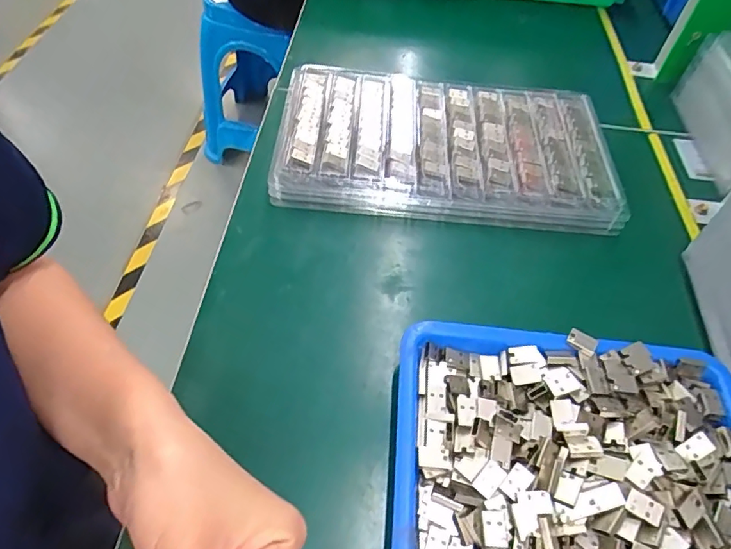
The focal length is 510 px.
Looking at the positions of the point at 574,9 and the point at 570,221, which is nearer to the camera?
the point at 570,221

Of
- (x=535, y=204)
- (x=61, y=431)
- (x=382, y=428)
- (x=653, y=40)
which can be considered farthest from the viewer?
(x=653, y=40)

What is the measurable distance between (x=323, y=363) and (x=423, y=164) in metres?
0.196

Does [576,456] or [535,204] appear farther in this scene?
[535,204]

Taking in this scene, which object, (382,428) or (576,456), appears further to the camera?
(382,428)

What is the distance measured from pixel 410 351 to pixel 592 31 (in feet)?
1.660

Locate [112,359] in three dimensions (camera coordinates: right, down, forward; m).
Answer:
(-0.133, 0.045, 0.268)

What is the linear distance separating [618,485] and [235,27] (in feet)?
4.304

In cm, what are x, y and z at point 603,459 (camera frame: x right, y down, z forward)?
(13.3, 10.4, 28.9)

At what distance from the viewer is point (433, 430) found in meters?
0.307

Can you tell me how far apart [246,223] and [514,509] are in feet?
0.933

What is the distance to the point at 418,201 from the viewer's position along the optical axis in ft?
1.397

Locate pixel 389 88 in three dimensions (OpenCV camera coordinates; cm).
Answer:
(2.2, -17.7, 48.8)

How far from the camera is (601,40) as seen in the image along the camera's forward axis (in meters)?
0.606

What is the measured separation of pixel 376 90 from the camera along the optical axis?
0.494m

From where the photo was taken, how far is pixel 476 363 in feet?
1.116

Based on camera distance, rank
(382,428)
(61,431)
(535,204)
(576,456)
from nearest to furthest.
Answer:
(61,431) → (576,456) → (382,428) → (535,204)

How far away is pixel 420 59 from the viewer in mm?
733

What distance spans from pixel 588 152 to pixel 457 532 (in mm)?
339

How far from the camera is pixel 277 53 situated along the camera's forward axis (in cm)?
124.8

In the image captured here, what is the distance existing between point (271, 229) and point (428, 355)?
0.172 m

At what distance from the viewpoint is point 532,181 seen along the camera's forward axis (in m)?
0.435

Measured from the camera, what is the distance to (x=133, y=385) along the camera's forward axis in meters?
0.250
